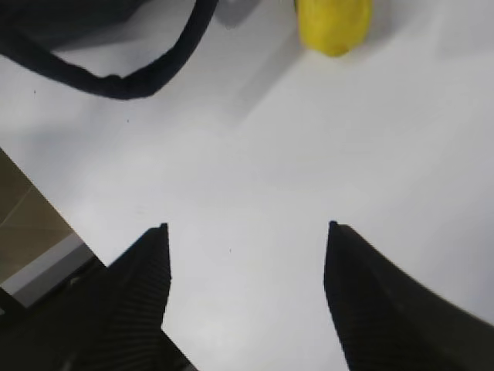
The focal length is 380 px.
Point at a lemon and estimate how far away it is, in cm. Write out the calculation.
Pixel: (333, 28)
Opposite edges: (299, 28), (368, 28)
Apparent size = 368 − 299 = 69 px
Actual size ≈ 3.9 cm
Depth = focal length × actual size / apparent size = 380 × 3.9 / 69 = 21.5 cm
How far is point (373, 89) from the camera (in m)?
0.24
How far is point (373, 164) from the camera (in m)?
0.25
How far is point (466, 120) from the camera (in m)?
0.23
